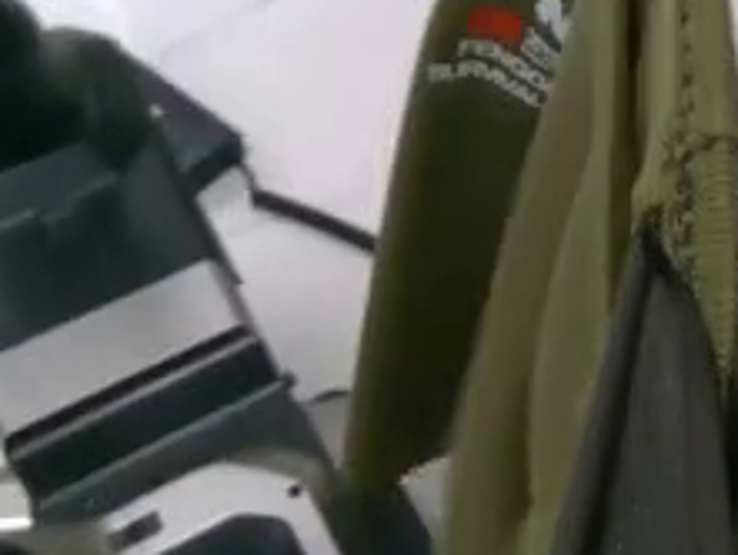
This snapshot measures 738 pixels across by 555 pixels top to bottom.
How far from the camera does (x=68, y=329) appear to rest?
0.672 m

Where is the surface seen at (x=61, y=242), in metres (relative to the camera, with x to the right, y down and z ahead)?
(-0.175, -0.021, 0.697)

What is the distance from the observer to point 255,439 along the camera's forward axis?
63.0 centimetres

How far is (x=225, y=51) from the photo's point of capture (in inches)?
58.25

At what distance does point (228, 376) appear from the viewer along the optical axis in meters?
0.649

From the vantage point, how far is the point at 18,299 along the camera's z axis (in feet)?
2.248

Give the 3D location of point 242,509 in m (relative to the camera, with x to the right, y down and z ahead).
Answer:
(-0.062, 0.121, 0.591)

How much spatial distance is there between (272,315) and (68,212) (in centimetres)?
56.9

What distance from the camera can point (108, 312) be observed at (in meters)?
0.673

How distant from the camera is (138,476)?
25.08 inches

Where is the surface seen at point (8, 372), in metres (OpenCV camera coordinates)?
(-0.195, 0.054, 0.665)

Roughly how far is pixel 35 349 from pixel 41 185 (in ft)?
0.341

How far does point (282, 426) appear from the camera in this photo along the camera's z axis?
0.634 m

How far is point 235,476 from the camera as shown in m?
0.602
